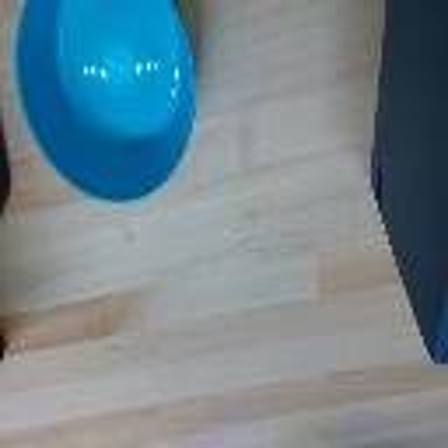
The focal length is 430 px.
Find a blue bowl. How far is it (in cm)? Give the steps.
Pixel: (106, 89)
Edges: (22, 101), (194, 101)
Size in pixels = 194 − 22 = 172 px
Real size ≈ 12.0 cm
Depth = focal length × real size ÷ size in pixels = 430 × 12.0 ÷ 172 = 30.0 cm
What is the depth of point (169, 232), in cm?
38.0
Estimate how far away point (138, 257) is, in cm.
38.9
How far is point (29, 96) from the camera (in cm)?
30.7
